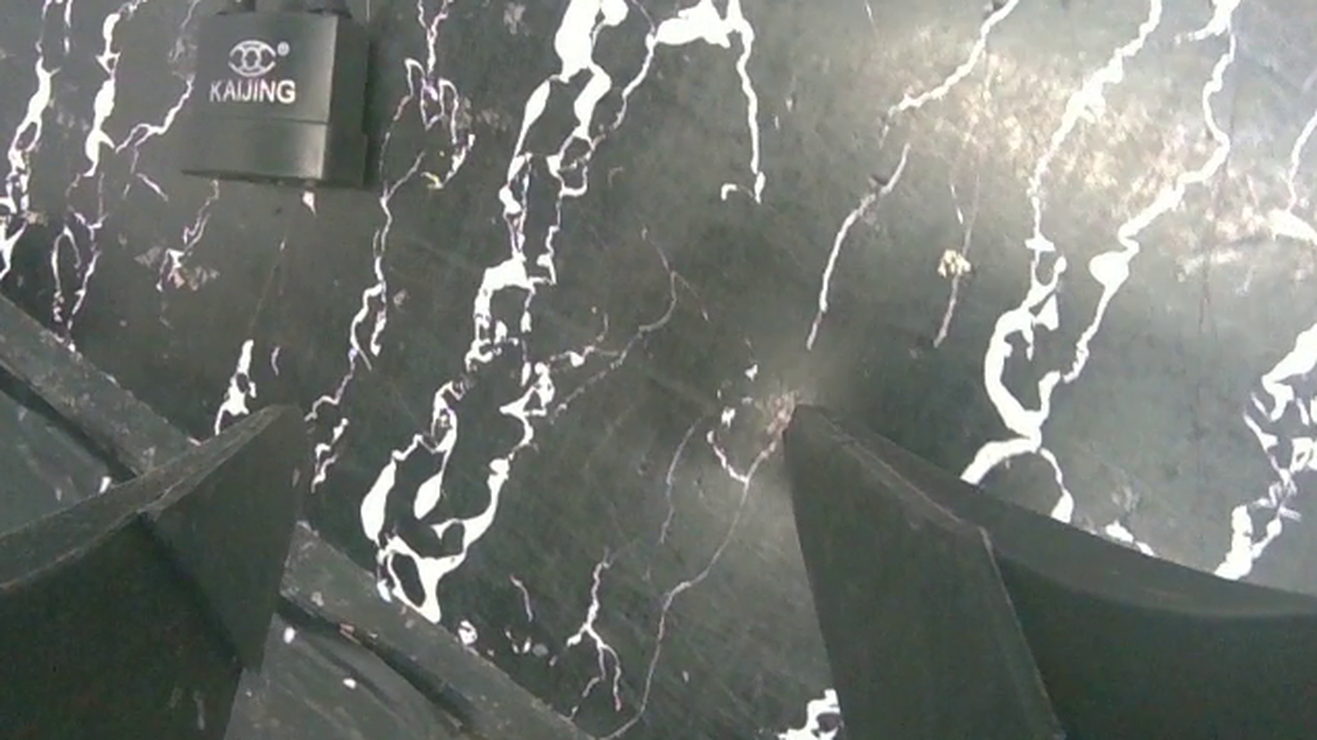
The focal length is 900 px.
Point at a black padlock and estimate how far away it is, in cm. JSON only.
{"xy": [278, 112], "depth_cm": 25.3}
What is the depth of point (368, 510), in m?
0.282
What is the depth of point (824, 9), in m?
0.217
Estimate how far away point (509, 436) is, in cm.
26.0
